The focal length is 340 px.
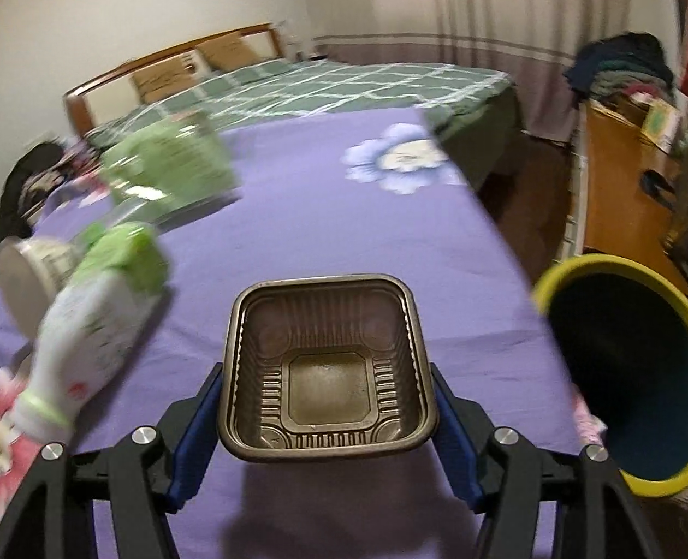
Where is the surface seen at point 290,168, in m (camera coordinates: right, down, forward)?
(-0.056, -0.118, 0.341)

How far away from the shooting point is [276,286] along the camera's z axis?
0.13m

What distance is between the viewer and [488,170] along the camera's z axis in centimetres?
139.9

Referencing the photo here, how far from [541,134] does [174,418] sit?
2982 millimetres

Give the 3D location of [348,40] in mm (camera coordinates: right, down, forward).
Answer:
(78, -2368, 2708)

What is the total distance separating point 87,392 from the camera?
0.457 ft

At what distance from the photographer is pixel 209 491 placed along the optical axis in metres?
0.12

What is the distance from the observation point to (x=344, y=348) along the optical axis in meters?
0.14

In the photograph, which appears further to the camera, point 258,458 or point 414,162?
point 414,162

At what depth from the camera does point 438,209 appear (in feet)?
0.82

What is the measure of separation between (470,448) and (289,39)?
3.54 metres

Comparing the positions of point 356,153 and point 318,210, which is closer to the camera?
point 318,210

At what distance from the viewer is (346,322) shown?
0.440 ft

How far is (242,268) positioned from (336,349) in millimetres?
119

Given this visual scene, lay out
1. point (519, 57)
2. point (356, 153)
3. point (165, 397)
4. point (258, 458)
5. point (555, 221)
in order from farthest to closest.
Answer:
point (519, 57) > point (555, 221) > point (356, 153) > point (165, 397) > point (258, 458)

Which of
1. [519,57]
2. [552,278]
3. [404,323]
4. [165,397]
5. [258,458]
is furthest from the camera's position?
[519,57]

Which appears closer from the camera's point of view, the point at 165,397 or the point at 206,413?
the point at 206,413

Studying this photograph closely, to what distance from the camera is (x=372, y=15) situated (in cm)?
241.3

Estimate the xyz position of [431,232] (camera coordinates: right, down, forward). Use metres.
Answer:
(0.061, -0.033, 0.230)

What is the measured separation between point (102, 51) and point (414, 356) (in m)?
2.70

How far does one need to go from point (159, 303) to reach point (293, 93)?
5.181ft

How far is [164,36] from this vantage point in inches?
69.84

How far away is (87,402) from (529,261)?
154.1cm
